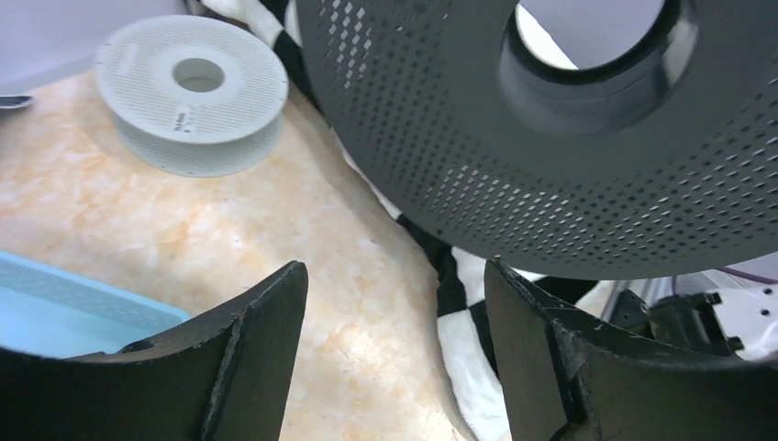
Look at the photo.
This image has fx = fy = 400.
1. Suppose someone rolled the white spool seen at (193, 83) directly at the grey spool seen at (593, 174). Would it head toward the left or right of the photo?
right
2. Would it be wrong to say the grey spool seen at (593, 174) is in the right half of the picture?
no
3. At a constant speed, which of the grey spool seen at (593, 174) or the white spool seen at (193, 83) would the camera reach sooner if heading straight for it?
the grey spool
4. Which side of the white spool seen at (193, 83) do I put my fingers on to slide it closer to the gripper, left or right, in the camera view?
left
